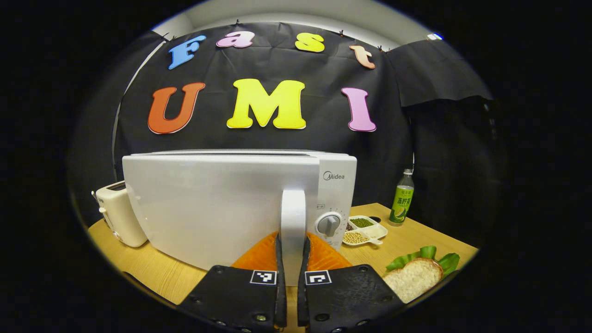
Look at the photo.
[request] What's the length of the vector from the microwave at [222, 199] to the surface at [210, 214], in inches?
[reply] Around 1.2 in.
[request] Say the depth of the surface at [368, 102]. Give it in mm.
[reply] That's 642 mm.
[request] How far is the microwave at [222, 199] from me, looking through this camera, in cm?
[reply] It's about 14.0 cm away.
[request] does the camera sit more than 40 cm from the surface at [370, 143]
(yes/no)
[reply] Yes.
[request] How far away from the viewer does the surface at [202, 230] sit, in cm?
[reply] The surface at [202, 230] sits about 14.2 cm away.
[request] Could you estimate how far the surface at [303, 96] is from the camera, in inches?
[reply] 23.3 in from the camera.
